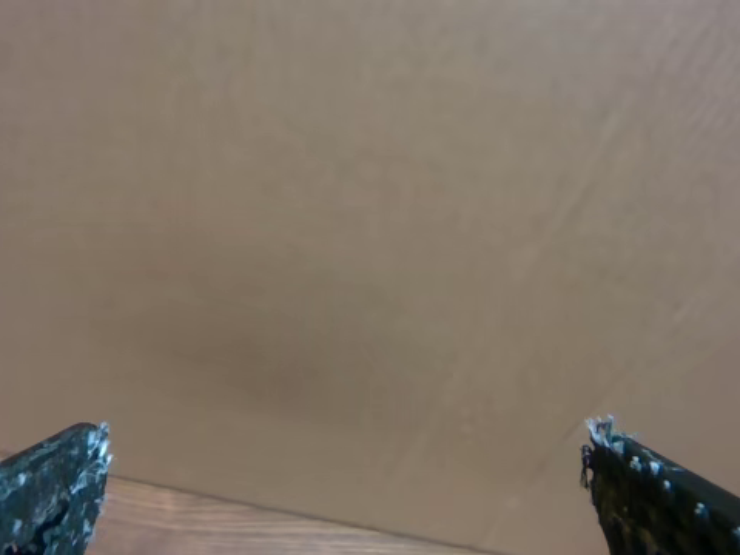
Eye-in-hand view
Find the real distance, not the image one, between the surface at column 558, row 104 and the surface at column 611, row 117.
~3.4 cm
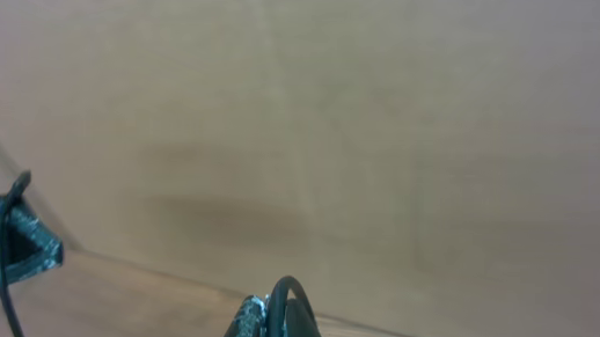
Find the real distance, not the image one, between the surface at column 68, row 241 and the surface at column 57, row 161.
~35.0 cm
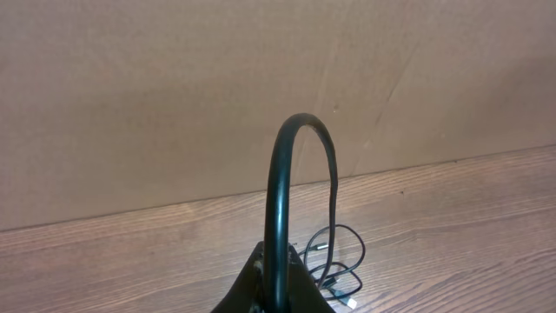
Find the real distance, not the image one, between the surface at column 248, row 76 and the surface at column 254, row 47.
~4.4 cm
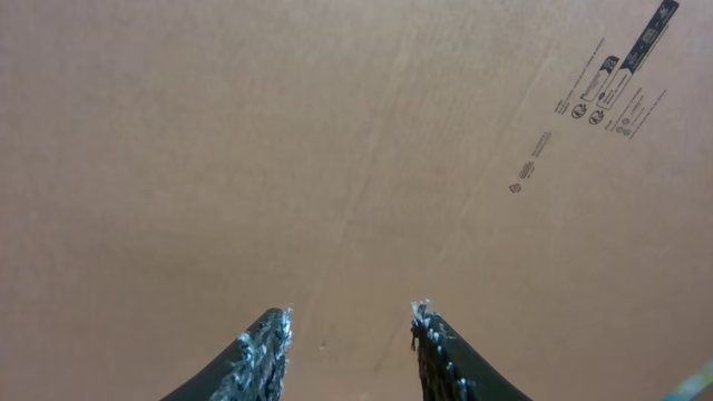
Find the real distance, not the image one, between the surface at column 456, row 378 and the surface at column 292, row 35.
~29.4 cm
